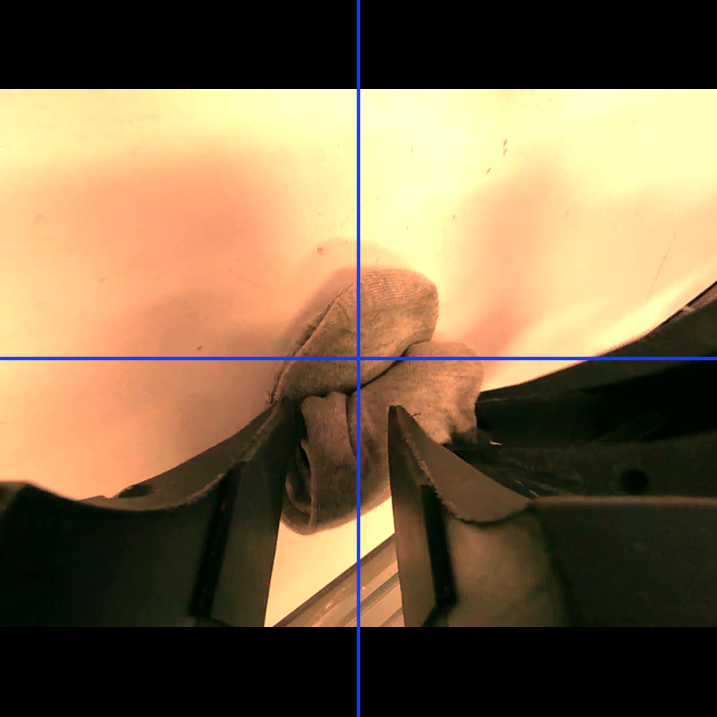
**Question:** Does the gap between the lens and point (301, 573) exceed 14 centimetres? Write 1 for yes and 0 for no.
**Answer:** 1

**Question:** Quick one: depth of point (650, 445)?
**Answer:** 12.0 centimetres

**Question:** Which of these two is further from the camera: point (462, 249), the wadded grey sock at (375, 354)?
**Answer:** point (462, 249)

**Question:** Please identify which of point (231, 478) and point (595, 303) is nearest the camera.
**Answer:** point (231, 478)

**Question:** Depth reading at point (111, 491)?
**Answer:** 13.8 centimetres

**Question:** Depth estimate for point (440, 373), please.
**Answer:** 17.0 centimetres

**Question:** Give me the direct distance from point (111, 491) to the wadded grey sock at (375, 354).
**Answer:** 10.3 centimetres

